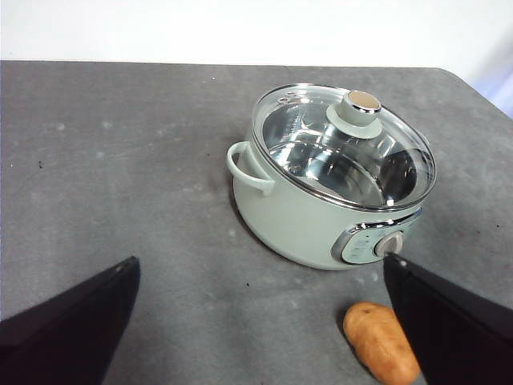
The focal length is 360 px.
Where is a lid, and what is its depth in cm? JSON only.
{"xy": [342, 147], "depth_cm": 53.9}
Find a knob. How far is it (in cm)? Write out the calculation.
Pixel: (390, 244)
Edges: (375, 248), (402, 240)
Apparent size = sqrt((402 - 375)**2 + (248 - 240)**2) = 28 px
Real size ~ 3.3 cm
Distance from the camera = focal length * real size / apparent size = 360 * 3.3 / 28 = 42.4 cm
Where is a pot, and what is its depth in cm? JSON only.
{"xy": [333, 176], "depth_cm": 56.6}
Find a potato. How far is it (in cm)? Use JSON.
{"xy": [373, 329], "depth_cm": 38.7}
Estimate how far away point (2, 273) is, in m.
0.383
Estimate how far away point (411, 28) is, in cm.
94.5
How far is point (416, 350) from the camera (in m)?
0.112
